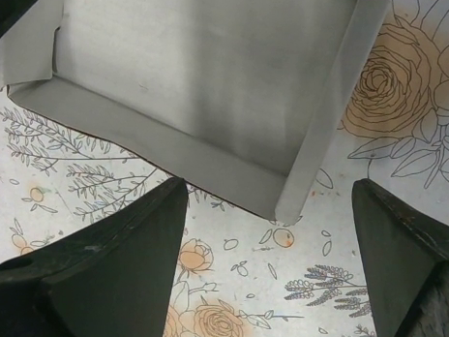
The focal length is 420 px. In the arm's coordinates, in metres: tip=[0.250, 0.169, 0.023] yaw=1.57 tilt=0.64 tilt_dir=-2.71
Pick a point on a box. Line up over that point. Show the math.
Box: pixel (189, 45)
Spot straight below the gripper: (282, 171)
Error right in the picture: about -0.037 m
Error up in the picture: about 0.048 m
Picture right, in the arm's axes = (cos(yaw), sin(yaw)) = (cos(1.57), sin(1.57)) = (0.001, 1.000)
Picture up, in the arm's axes = (-sin(yaw), cos(yaw)) = (-1.000, 0.001)
Move = error right * picture right + error up * picture up = -0.037 * (0.001, 1.000) + 0.048 * (-1.000, 0.001) = (-0.048, -0.037) m
Target = tip + move = (0.250, 0.169) + (-0.048, -0.037) = (0.202, 0.132) m
Length of the move = sqrt((-0.048)^2 + (-0.037)^2) = 0.061 m
Lined up before moving (within 0.02 m)? 0.061 >= 0.02, so no
